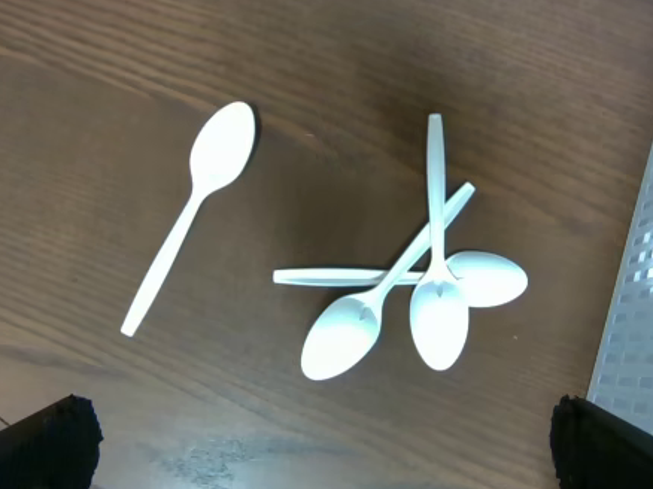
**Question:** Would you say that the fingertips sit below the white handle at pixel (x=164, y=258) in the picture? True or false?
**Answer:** true

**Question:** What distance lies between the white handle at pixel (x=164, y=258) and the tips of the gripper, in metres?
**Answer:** ~0.247 metres

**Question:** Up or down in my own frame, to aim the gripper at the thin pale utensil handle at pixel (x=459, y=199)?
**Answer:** down

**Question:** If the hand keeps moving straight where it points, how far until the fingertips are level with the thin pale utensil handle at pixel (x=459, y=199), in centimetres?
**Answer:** ~24.2 centimetres

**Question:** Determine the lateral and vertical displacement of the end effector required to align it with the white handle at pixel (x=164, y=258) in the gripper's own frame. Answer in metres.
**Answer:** left by 0.102 metres and down by 0.072 metres

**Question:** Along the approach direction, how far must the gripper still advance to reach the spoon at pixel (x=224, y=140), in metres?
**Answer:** ~0.252 metres

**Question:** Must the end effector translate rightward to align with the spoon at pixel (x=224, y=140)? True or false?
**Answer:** false

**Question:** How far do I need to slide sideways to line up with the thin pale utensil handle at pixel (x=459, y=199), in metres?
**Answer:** right by 0.096 metres

